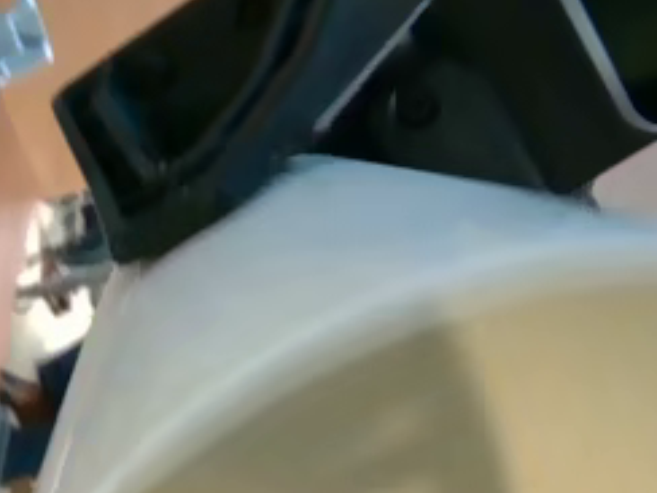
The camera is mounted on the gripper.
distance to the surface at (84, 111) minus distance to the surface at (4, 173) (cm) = -67
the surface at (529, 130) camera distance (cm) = 17
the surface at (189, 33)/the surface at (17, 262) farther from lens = surface at (17, 262)
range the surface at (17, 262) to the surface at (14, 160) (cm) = 12
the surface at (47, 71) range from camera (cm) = 83
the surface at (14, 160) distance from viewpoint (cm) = 84
